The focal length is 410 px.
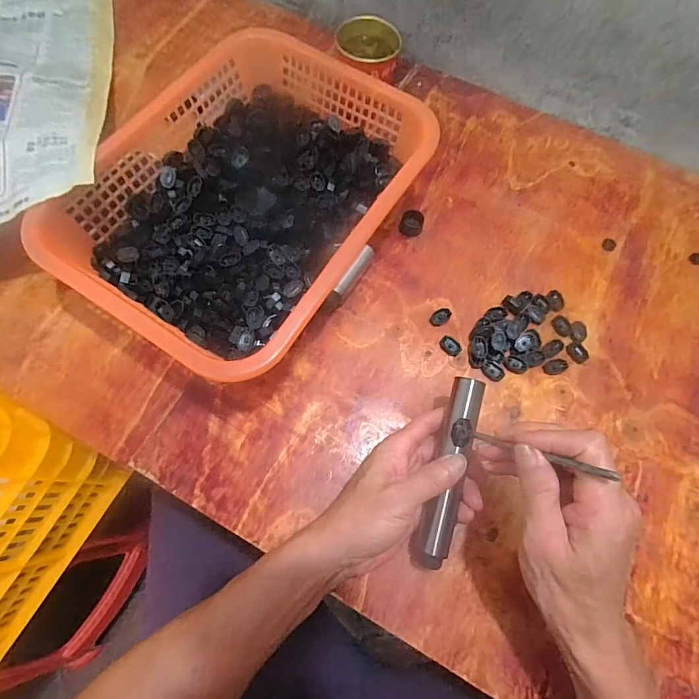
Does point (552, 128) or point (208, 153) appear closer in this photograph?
point (208, 153)

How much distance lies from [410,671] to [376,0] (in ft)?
2.597

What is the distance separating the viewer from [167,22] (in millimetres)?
562

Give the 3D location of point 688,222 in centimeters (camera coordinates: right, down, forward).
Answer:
(38.8, -14.5, 47.4)

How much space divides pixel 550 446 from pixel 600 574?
74 millimetres

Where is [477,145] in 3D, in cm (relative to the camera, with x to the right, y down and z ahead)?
(15.6, -25.0, 50.7)

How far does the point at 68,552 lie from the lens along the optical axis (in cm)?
52.8

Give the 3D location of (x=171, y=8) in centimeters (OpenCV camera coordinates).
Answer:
(-24.6, -47.0, 57.1)

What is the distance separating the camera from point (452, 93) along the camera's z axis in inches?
21.15

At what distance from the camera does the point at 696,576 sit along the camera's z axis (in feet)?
1.145

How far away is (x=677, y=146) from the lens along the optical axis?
49.3cm

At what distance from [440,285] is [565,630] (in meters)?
0.306

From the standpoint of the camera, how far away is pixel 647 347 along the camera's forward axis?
0.419 m

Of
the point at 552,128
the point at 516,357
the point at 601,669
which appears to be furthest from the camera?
the point at 552,128

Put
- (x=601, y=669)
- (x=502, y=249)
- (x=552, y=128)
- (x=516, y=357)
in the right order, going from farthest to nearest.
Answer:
(x=552, y=128)
(x=502, y=249)
(x=516, y=357)
(x=601, y=669)

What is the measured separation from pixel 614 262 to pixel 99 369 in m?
0.545

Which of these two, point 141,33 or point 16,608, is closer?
point 16,608

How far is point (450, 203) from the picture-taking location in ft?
1.558

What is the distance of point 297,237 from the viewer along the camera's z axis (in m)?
0.422

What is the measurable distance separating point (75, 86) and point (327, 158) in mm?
282

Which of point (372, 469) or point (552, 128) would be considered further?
point (552, 128)

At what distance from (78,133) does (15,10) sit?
342 mm

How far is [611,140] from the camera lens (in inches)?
20.55
